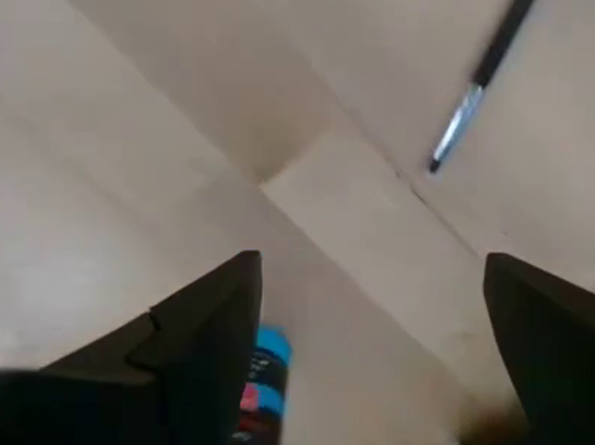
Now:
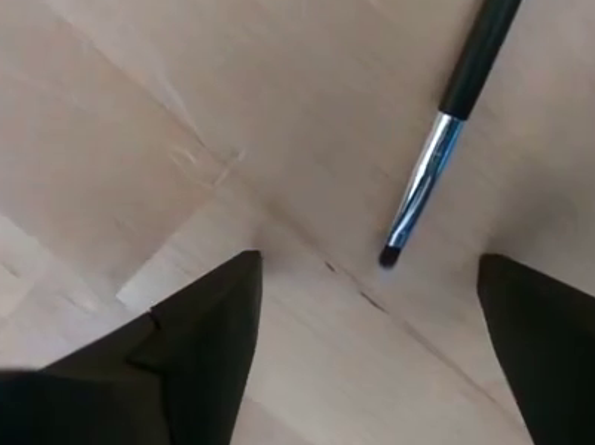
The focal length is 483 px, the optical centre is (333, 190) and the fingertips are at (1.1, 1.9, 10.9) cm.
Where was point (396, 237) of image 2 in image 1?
[439, 154]
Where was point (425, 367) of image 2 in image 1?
[442, 241]
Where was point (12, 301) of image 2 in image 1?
[198, 189]
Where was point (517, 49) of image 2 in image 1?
[515, 52]
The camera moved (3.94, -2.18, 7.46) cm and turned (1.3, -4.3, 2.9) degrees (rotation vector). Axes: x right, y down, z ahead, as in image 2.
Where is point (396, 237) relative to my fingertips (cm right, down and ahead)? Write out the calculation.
In image 1: (439, 154)
Lens distortion: small
With the camera's turn undone = (439, 154) rotated by (-1.3, 4.3, -2.9) degrees = (476, 158)
Shift in x = 476 - 396 = 80 px
Pixels from centre = 476 - 333 = 143 px
Depth = (focal length * move right - pixels from centre * move ahead) / shift = (483 * 3.94 - 143 * 7.46) / 80 = (1903.02 - 1066.78) / 80 = 836.24 / 80 = 10.5 cm
Right of the camera = (x - centre x) * depth / focal length = (396 - 333) * 10.5 / 483 = 1.4 cm
Down from the camera = (y - centre y) * depth / focal length = (237 - 190) * 10.5 / 483 = 1.0 cm
From the fingertips = (right, down, depth) - fingertips = (1.4, 1.0, 10.5) - (1.1, 1.9, 10.9) = (0.3, -0.9, -0.4) cm
Would closing now pinch that exact spot? yes
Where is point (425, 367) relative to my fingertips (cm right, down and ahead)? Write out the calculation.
In image 1: (442, 241)
Lens distortion: small
With the camera's turn undone = (442, 241) rotated by (-1.3, 4.3, -2.9) degrees = (484, 247)
Shift in y = 247 - 367 = -120 px
Pixels from centre = 247 - 190 = 57 px
Depth = (focal length * move down - pixels from centre * move ahead) / shift = (483 * (-2.18) - 57 * 7.46) / (-120) = (-1052.94 - 425.22) / (-120) = -1478.16 / (-120) = 12.3 cm
Right of the camera = (x - centre x) * depth / focal length = (425 - 333) * 12.3 / 483 = 2.3 cm
Down from the camera = (y - centre y) * depth / focal length = (367 - 190) * 12.3 / 483 = 4.5 cm
From the fingertips = (right, down, depth) - fingertips = (2.3, 4.5, 12.3) - (1.1, 1.9, 10.9) = (1.2, 2.6, 1.4) cm
Would closing now pinch that exact spot? no
